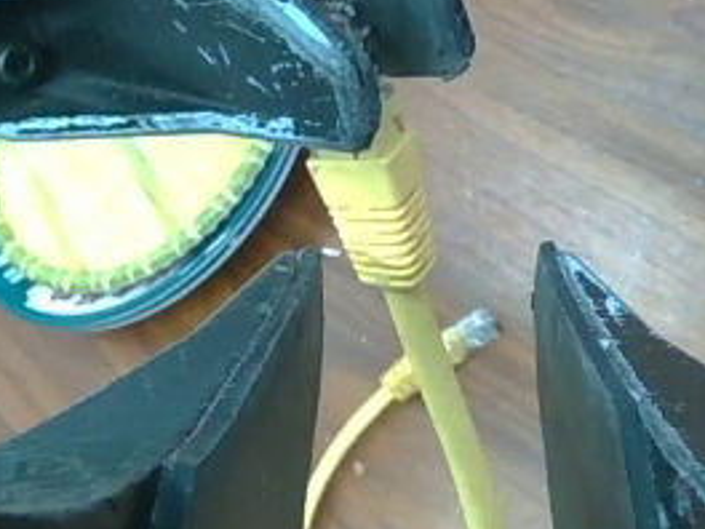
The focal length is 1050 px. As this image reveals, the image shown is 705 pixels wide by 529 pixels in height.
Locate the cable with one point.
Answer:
(484, 514)

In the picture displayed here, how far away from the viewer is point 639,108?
1.205 feet

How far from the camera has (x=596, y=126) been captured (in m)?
0.38

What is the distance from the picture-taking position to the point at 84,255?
0.45m

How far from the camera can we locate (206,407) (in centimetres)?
9.2

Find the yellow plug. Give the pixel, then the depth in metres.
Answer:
[388,217], 0.143 metres

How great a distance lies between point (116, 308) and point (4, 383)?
0.10 metres

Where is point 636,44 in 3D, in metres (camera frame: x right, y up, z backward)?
(0.105, 0.081, -0.375)

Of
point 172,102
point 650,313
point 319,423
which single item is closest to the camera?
point 172,102

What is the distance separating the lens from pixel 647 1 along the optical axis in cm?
37.8

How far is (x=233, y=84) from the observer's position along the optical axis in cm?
13.5

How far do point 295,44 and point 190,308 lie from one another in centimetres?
33.5

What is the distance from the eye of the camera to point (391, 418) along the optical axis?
0.39 meters

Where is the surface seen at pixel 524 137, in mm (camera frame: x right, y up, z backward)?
(65, 48, -389)

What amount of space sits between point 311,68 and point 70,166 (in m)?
0.38

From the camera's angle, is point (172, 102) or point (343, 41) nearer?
point (343, 41)

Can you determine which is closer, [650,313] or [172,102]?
[172,102]

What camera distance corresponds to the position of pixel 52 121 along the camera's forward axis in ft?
0.52

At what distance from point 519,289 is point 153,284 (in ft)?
0.48
